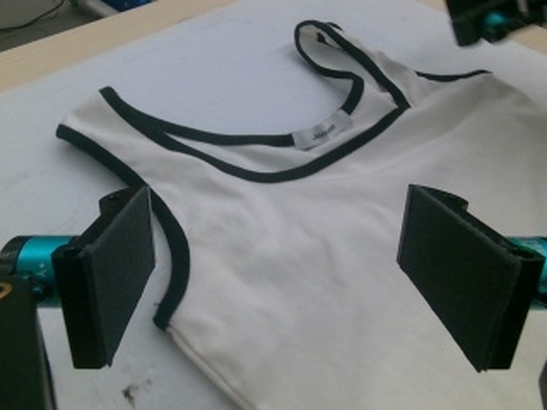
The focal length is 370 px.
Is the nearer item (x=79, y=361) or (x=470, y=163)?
(x=79, y=361)

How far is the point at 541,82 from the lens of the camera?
0.373m

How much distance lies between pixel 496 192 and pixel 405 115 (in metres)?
0.091

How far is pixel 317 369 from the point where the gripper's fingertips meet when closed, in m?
0.100

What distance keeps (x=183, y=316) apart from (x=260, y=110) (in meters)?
0.175

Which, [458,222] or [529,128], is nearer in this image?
[458,222]

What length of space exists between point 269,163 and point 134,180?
92 millimetres

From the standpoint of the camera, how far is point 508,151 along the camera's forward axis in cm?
30.2

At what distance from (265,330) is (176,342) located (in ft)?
0.147

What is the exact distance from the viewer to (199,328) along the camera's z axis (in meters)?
0.184

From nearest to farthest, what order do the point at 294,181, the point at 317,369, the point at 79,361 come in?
the point at 79,361, the point at 317,369, the point at 294,181

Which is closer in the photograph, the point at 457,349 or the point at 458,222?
the point at 458,222

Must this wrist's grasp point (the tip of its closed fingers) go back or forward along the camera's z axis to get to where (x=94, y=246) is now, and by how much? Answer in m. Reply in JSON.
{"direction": "back", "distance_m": 0.043}

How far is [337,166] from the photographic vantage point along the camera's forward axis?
267 mm

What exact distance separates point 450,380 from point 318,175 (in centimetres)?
14.0

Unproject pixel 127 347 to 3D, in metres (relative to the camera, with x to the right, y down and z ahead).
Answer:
(-0.071, 0.069, 0.174)

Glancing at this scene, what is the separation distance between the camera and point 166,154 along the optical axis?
0.252 meters

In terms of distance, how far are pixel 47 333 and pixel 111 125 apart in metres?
0.144

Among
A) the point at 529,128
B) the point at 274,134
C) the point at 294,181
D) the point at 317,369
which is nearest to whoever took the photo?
the point at 317,369

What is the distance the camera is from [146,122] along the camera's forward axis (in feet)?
0.848

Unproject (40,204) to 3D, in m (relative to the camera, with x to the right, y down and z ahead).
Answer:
(-0.143, -0.001, 0.216)

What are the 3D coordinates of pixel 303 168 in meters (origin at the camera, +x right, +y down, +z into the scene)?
(0.020, -0.026, 0.261)

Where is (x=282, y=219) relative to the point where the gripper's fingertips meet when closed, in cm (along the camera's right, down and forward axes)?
(0.5, 0.2, 11.9)

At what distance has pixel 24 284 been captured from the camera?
0.066 meters

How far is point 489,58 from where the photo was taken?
1.285ft

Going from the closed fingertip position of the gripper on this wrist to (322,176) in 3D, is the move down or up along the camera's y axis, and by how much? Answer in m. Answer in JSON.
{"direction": "up", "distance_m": 0.027}

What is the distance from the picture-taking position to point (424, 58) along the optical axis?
37.6cm
